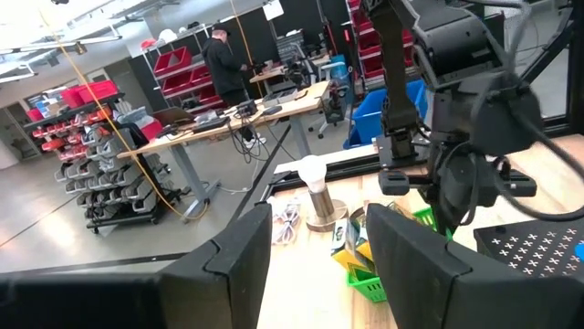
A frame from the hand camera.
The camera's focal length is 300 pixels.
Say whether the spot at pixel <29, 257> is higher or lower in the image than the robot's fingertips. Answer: Lower
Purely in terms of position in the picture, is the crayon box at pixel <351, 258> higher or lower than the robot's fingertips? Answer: Lower
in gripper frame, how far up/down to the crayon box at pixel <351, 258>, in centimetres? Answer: Down by 19.4 cm
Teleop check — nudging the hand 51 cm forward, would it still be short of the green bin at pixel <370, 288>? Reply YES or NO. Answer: NO
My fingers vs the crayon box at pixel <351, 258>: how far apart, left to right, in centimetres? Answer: Right by 6.6 cm
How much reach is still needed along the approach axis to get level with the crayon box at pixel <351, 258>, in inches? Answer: 9.2 in
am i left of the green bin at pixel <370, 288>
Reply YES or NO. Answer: YES
